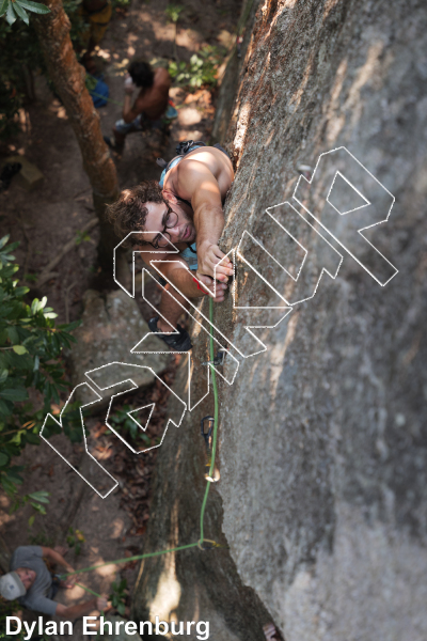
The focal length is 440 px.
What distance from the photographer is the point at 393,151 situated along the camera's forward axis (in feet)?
4.25

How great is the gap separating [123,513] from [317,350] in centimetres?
441

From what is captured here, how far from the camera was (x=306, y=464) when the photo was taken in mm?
1616

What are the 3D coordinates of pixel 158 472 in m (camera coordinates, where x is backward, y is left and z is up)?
(-4.80, 0.60, -1.67)

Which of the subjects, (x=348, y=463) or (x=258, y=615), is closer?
(x=348, y=463)

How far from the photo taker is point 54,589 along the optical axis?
464 cm

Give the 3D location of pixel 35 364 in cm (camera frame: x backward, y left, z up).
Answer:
(-331, 135, -34)

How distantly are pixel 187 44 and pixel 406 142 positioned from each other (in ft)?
26.7

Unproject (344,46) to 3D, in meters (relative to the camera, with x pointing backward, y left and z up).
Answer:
(-1.55, -0.46, 0.97)

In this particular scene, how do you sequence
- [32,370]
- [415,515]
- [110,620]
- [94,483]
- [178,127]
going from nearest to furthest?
1. [415,515]
2. [32,370]
3. [110,620]
4. [94,483]
5. [178,127]

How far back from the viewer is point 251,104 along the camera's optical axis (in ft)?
9.09

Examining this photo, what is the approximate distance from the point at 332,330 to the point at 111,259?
4.77m

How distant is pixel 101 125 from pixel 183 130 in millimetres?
1324

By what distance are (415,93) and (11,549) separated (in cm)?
560

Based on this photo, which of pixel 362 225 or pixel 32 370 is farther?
pixel 32 370

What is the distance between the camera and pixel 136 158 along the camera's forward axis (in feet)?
22.8

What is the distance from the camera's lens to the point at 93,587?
482 centimetres

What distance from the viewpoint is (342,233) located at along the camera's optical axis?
1.45 m

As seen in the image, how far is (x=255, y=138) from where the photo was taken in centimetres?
243

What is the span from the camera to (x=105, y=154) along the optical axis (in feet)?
15.2

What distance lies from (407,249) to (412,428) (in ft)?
1.67

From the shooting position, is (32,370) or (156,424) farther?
(156,424)

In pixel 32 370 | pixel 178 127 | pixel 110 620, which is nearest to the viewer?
pixel 32 370
